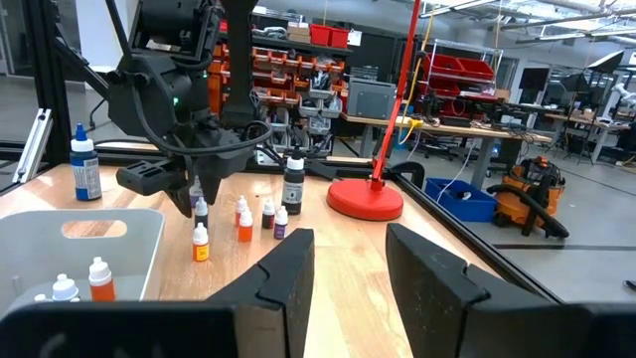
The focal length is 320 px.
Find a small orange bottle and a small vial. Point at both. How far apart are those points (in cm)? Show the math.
Small orange bottle: at (200, 238), depth ≈ 38.3 cm
Small vial: at (245, 224), depth ≈ 44.3 cm
Difference in the image plane ≈ 4.2 cm
Depth difference = 44.3 - 38.3 = 6.0 cm
Straight-line distance = sqrt(difference in the image plane^2 + depth difference^2) = sqrt(4.2^2 + 6.0^2) = 7.3 cm
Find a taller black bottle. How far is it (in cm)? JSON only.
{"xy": [294, 170], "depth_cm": 52.4}
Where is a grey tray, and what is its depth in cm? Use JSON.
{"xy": [41, 254], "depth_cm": 31.9}
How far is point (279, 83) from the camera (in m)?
2.409
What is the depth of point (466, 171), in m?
3.665
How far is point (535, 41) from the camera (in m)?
4.863
